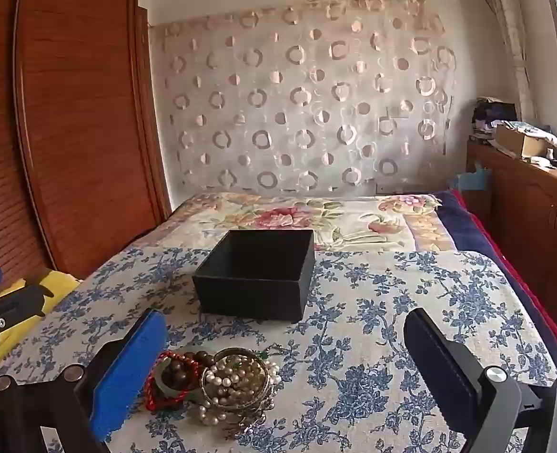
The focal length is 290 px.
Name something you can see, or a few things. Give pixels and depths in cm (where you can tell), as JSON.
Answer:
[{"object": "open black box", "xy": [255, 276]}, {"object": "blue-flowered cloth", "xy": [381, 338], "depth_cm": 28.2}]

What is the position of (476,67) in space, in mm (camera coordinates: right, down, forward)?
(1513, -1228, 1627)

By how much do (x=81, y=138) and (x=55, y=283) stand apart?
631 mm

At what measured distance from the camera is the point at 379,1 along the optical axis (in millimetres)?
1590

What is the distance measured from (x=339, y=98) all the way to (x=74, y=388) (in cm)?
220.7

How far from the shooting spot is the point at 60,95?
0.78 meters

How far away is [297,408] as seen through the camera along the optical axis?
0.22m

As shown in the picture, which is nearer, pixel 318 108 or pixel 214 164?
pixel 318 108

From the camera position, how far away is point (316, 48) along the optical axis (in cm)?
184.4

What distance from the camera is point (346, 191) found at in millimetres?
2244

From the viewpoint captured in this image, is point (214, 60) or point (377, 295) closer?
point (377, 295)

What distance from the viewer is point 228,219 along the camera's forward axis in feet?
4.64

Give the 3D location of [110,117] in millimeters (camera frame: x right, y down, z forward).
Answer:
(-751, -489, 1092)

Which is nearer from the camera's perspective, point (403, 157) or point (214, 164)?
point (403, 157)

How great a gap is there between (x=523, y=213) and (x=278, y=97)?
182.8 cm

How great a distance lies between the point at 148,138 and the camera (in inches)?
54.58

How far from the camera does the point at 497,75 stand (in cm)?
158.8

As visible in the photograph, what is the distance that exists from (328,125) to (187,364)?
207.3 cm
